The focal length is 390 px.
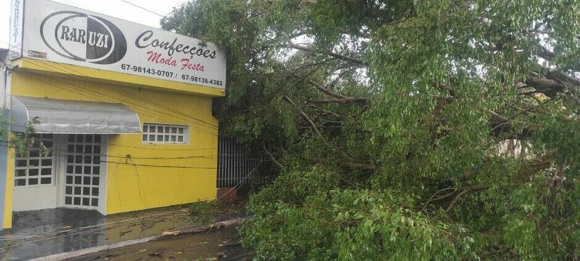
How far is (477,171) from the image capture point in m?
4.87

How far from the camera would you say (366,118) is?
5957 mm

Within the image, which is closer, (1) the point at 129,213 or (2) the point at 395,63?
(2) the point at 395,63

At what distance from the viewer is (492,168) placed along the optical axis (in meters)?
4.69

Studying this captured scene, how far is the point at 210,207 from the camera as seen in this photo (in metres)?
9.58

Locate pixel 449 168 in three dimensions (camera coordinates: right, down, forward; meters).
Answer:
(1.85, 0.44, 4.52)

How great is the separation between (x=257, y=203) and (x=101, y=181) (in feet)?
12.3

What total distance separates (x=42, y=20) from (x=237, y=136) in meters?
5.17

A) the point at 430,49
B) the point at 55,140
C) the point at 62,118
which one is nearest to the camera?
the point at 430,49

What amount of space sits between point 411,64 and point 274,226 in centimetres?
383

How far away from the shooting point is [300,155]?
28.1ft

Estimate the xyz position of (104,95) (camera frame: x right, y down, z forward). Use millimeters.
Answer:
(-4131, -770, 8695)

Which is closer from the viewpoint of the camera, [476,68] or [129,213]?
[476,68]

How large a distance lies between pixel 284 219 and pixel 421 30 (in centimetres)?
357

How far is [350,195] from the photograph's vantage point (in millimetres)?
5234

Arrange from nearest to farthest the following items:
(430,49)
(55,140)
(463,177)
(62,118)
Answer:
(430,49), (463,177), (62,118), (55,140)

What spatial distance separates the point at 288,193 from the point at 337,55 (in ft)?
11.1

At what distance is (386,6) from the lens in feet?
19.4

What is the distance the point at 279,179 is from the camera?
788 centimetres

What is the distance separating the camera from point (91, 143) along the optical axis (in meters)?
9.19

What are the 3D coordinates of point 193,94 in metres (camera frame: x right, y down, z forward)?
(-2.55, -0.95, 10.31)

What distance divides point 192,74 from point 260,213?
436 cm

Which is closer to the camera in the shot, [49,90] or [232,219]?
[49,90]
